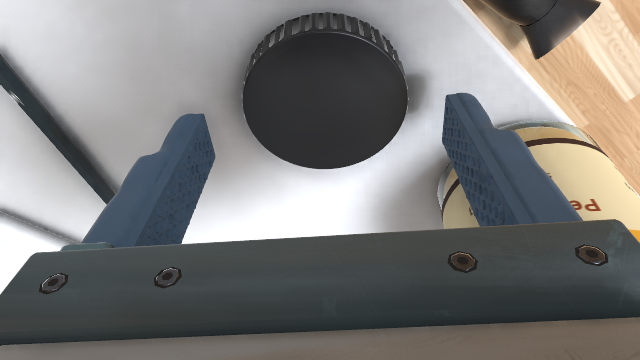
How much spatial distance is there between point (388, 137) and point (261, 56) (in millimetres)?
62

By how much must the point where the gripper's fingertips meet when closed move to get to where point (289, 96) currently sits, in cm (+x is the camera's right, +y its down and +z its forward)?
(-1.4, -1.2, 0.3)

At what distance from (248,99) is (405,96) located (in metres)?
0.061

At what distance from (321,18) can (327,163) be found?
6.2cm

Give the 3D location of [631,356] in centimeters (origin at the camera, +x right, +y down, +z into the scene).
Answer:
(4.0, 2.3, 5.4)

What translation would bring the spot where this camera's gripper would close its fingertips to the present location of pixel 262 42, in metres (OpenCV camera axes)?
(-0.024, -0.033, 0.002)

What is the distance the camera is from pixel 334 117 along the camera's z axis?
0.172 meters

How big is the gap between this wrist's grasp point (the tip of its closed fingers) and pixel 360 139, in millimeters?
23

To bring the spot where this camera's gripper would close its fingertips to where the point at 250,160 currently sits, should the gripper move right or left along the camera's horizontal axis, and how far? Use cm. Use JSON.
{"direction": "left", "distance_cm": 3.6}

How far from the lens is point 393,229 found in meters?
0.245

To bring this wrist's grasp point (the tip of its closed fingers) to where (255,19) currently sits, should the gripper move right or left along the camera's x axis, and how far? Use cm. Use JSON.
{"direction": "left", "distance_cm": 2.6}

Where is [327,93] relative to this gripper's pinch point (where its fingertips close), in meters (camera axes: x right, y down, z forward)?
(0.001, -0.013, 0.002)

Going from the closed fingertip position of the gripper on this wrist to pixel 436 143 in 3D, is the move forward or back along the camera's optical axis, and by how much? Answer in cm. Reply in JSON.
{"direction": "forward", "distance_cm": 3.9}

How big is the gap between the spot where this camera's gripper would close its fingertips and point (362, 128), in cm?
2.1

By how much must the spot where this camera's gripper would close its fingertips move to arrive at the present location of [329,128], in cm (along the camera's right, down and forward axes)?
(0.2, -0.1, 1.3)

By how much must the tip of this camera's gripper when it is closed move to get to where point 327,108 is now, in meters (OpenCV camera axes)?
(0.001, -0.008, 0.006)

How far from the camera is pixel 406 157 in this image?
0.207 meters

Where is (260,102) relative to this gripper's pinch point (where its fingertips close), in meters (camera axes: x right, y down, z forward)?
(-0.025, -0.010, 0.004)

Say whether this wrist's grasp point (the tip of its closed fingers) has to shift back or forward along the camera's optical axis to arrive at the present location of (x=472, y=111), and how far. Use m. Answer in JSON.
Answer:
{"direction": "back", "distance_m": 0.023}

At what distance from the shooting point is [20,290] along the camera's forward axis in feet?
0.244
